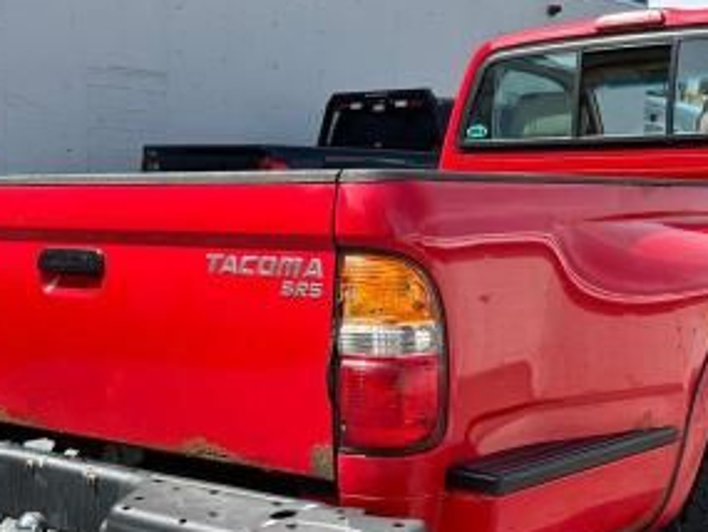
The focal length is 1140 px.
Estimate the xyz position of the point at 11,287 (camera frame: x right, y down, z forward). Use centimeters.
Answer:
(-77, 5, 267)

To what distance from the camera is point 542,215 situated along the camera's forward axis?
2.16 metres

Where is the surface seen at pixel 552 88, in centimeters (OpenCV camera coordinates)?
(78, -70, 443)

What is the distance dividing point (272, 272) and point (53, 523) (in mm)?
729

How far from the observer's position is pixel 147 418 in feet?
7.86

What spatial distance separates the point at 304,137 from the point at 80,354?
10954 mm

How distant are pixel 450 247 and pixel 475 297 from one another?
0.34 ft

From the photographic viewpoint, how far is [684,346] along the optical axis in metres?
2.44

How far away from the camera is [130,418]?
2.42m

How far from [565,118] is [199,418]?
251cm

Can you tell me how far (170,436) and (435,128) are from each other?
8.39m

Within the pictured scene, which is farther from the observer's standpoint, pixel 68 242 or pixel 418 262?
pixel 68 242

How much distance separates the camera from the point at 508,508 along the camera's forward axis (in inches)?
78.6

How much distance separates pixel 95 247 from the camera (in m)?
2.46

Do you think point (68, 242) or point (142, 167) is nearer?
point (68, 242)

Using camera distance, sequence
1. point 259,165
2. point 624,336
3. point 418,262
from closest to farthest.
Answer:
1. point 418,262
2. point 624,336
3. point 259,165

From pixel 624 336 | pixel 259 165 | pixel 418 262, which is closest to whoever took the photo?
pixel 418 262

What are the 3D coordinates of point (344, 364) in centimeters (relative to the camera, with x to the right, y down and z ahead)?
(-2, 17, 202)

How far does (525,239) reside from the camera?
2107 mm

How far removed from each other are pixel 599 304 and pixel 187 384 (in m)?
0.84

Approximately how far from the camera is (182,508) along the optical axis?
2.08m

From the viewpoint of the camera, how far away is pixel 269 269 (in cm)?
213

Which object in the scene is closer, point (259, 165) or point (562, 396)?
point (562, 396)
